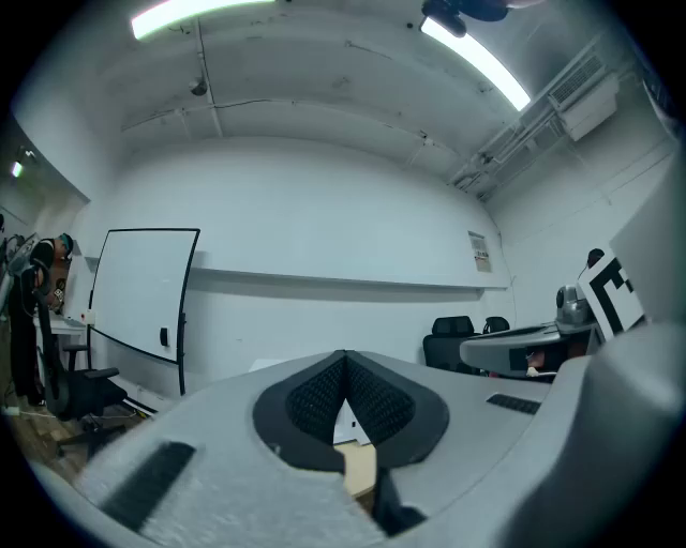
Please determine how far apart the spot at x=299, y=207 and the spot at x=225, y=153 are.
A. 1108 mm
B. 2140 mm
A
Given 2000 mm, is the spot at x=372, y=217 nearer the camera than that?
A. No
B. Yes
B
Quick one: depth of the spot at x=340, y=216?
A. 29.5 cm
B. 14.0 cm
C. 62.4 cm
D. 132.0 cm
D
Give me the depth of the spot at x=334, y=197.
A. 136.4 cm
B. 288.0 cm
A
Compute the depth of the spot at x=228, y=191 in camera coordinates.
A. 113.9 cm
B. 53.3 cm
A
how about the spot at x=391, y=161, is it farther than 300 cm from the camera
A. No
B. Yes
A
